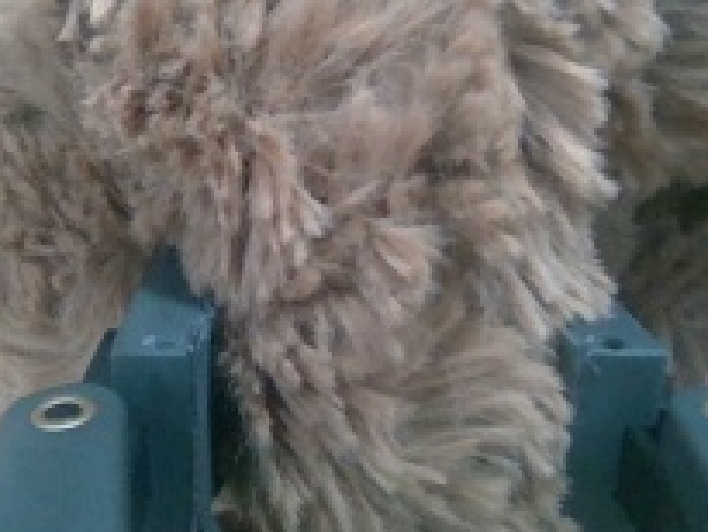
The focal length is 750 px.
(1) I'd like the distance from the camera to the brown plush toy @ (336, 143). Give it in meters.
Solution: 0.077 m
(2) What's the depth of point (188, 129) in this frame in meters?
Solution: 0.077 m
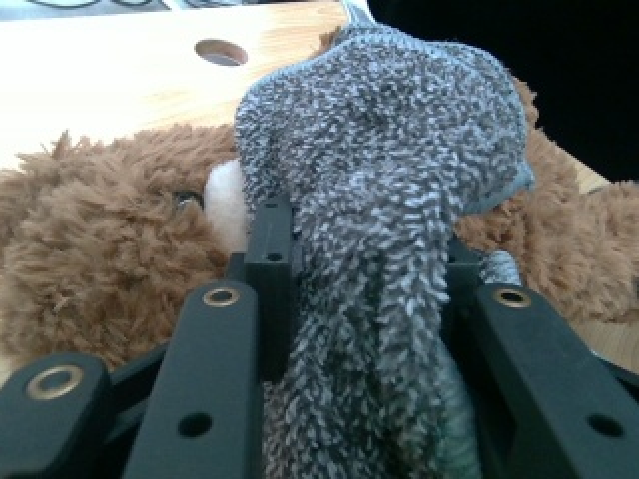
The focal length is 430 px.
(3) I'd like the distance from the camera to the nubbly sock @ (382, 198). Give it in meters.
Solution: 0.080 m
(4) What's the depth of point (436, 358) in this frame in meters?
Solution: 0.069 m
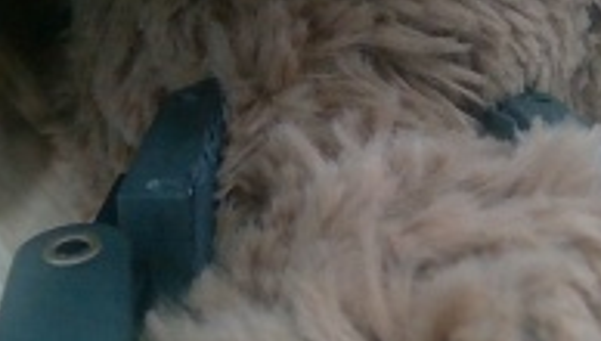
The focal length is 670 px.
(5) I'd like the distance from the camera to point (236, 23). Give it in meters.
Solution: 0.088 m
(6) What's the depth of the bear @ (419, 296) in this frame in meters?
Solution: 0.064 m
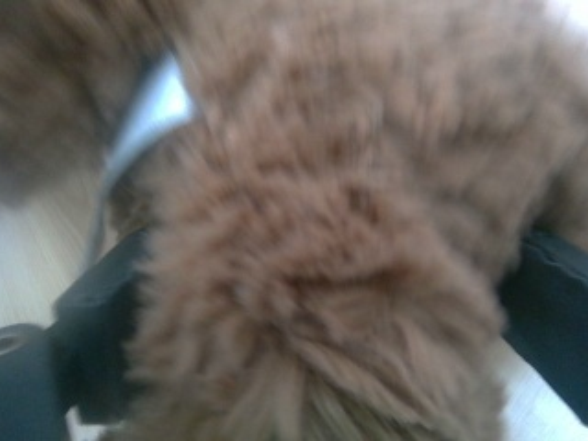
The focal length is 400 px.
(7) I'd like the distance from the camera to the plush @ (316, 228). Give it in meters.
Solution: 0.073 m
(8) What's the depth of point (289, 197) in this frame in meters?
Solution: 0.074 m
